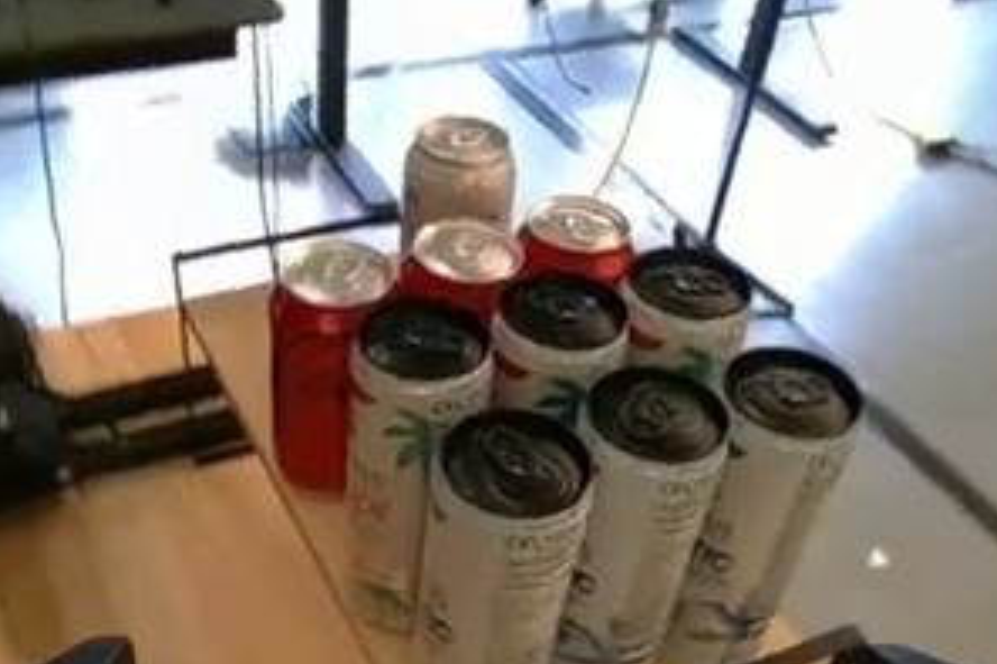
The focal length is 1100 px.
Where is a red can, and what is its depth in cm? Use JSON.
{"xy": [341, 274], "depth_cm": 51.8}
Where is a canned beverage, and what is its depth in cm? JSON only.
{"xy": [422, 375], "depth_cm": 41.8}
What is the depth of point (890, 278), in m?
2.679
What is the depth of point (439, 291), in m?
0.514
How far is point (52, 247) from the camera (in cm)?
245.3
